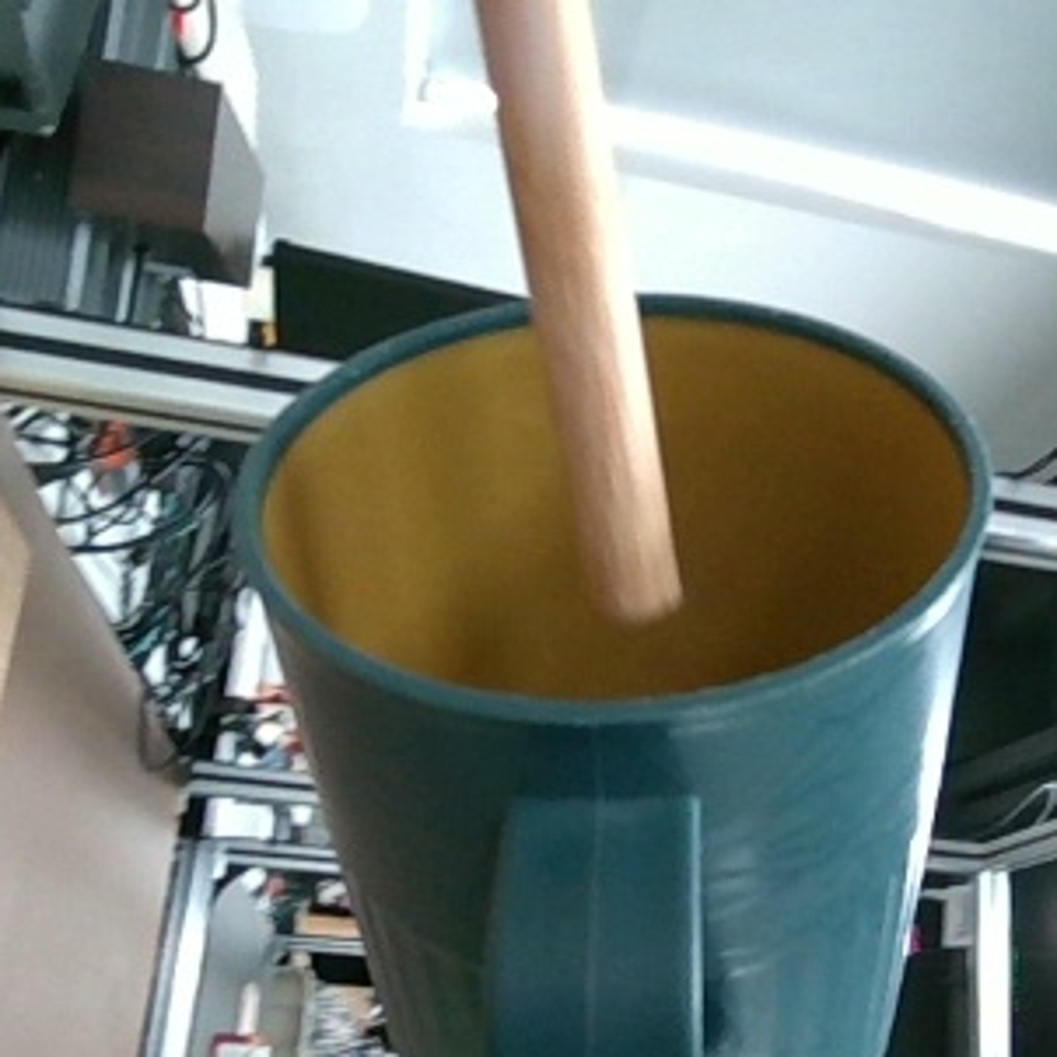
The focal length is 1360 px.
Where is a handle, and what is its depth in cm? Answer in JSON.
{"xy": [582, 386], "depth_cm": 13.2}
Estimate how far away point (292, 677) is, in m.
0.126
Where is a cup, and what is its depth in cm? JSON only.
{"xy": [631, 845], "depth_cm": 11.1}
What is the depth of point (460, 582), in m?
0.173
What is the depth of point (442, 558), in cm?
16.9
